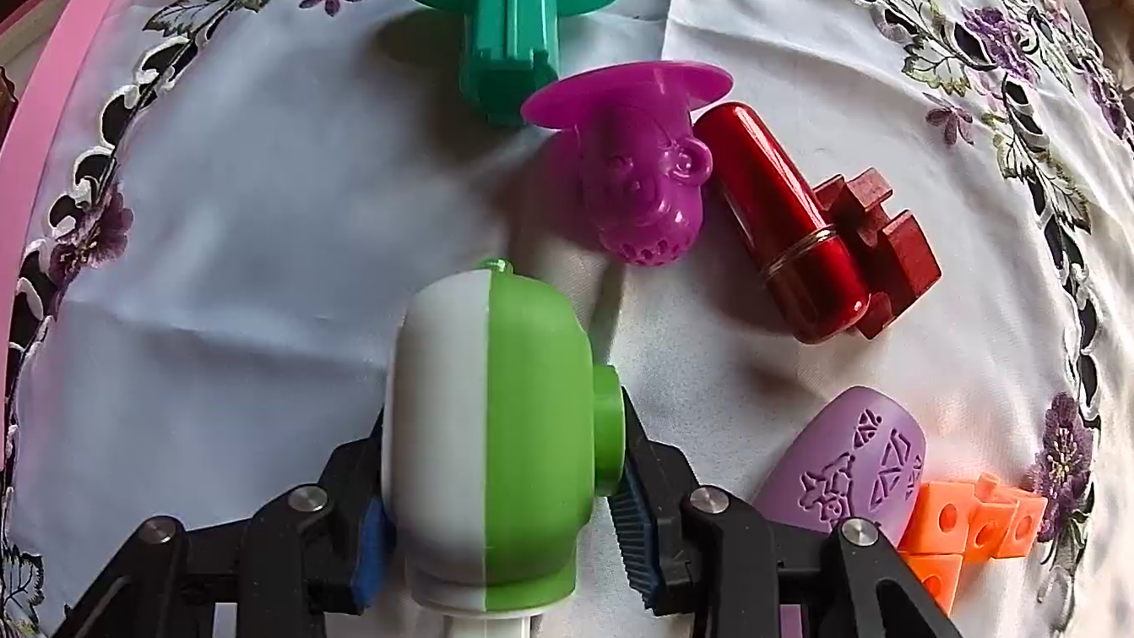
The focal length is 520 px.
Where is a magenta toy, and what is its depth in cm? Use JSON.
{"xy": [628, 117], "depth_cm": 11.8}
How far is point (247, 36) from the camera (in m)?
0.17
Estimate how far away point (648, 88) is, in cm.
11.8
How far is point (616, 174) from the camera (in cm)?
11.9
